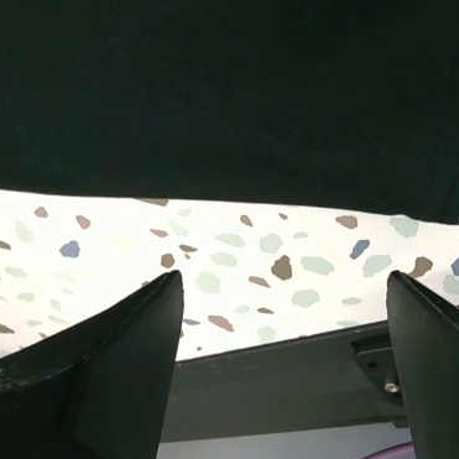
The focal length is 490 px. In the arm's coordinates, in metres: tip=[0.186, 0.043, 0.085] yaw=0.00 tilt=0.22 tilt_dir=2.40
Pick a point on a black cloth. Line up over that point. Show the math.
Black cloth: at (296, 61)
Going straight down, the gripper lands at: (315, 143)
Offset right in the picture ≈ -0.008 m
Offset up in the picture ≈ 0.036 m
Picture right, in the arm's axes = (cos(yaw), sin(yaw)) = (cos(0.00), sin(0.00)) = (1.000, 0.000)
Picture up, in the arm's axes = (-sin(yaw), cos(yaw)) = (0.000, 1.000)
Move = offset right * picture right + offset up * picture up = -0.008 * (1.000, 0.000) + 0.036 * (0.000, 1.000) = (-0.008, 0.036) m
Target = tip + move = (0.186, 0.043) + (-0.008, 0.036) = (0.178, 0.079) m
Distance to move = sqrt((-0.008)^2 + 0.036^2) = 0.037 m
Already lined up (within 0.02 m)? 0.037 >= 0.02, so no
